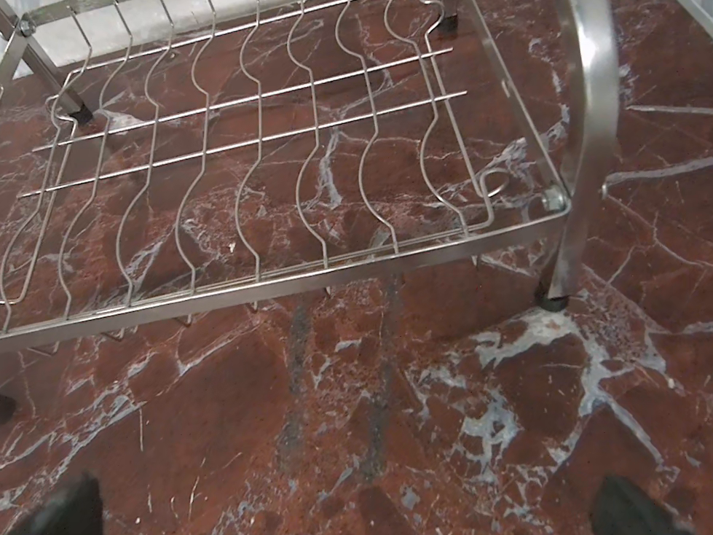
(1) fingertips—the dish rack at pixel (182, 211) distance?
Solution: It's 0.272 meters.
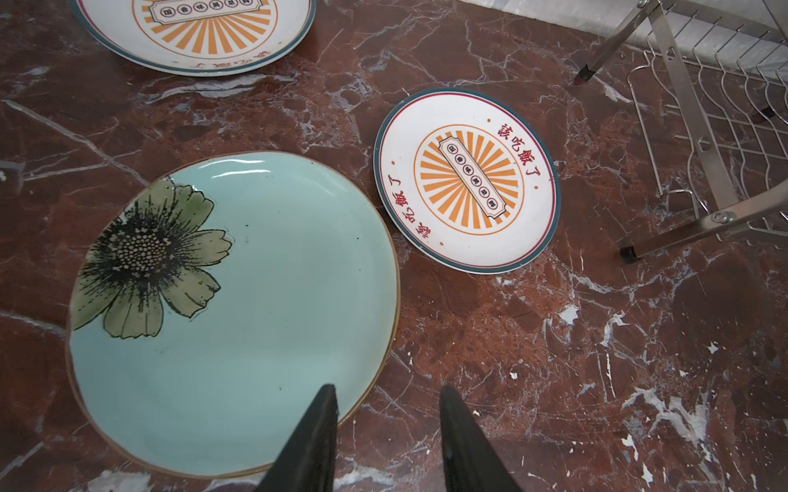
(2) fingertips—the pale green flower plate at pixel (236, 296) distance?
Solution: It's 0.147 meters.
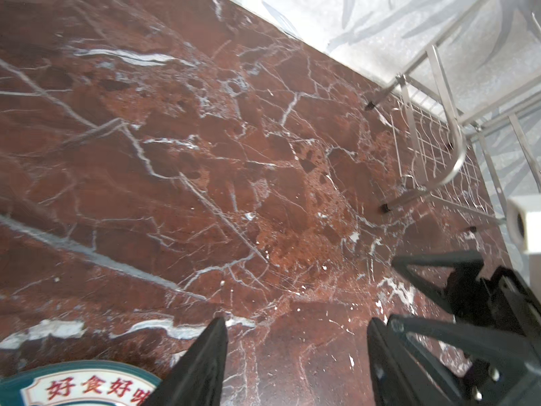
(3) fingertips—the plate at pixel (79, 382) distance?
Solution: It's 0.187 meters.
